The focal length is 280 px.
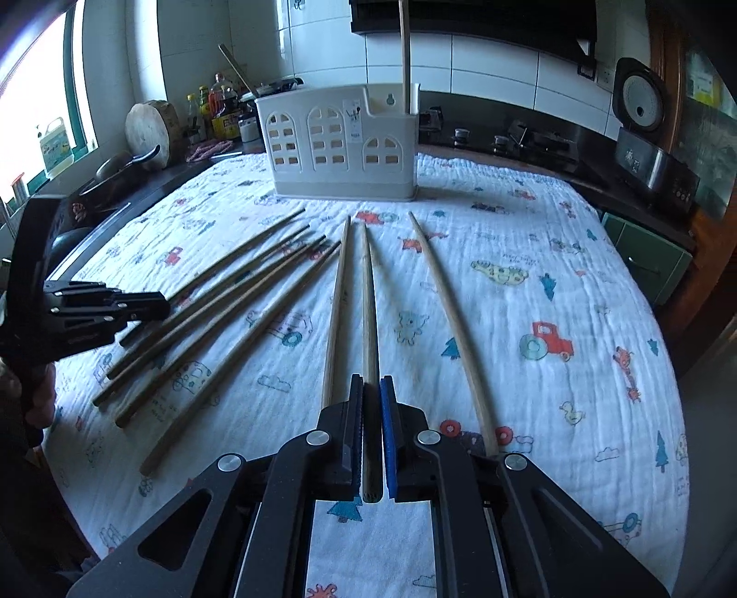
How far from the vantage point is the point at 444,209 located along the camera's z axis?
301 millimetres

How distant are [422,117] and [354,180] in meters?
0.605

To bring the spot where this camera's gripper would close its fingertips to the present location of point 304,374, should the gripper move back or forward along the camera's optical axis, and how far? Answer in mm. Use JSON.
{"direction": "forward", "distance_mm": 34}

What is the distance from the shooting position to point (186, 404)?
0.146 metres

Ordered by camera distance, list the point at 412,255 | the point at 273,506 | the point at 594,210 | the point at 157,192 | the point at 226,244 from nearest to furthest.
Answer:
the point at 273,506 < the point at 412,255 < the point at 226,244 < the point at 594,210 < the point at 157,192

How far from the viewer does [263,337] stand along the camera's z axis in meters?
0.183

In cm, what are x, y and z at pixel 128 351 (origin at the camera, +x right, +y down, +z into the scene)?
(-20.1, 3.2, 17.5)

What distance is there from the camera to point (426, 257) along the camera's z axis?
0.758 ft

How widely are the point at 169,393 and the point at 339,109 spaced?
305 millimetres

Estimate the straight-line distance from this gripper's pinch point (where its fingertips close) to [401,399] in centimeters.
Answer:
2.9

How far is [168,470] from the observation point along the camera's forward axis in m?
0.117

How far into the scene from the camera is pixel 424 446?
69mm

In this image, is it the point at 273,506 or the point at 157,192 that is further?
the point at 157,192

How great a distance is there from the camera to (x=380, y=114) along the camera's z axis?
244 mm

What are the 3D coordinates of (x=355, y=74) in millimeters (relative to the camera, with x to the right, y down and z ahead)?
(-48, -956, 836)

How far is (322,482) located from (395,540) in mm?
76

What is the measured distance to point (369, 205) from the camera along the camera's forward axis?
0.310 meters

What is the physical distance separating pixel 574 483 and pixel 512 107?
1148 mm

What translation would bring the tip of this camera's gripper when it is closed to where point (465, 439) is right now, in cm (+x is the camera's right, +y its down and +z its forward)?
(5.0, 2.9, 0.2)

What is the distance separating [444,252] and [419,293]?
0.194ft

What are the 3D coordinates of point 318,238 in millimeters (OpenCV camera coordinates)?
(-47, -72, 263)

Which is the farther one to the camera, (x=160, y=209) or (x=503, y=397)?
(x=160, y=209)

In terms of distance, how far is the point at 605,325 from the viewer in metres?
0.174

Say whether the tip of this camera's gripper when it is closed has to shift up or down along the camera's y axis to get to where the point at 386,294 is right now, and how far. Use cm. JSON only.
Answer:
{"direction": "up", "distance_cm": 5.0}

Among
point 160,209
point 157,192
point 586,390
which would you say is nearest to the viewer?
point 586,390

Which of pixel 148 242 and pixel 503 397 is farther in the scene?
pixel 148 242

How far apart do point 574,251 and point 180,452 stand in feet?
1.284
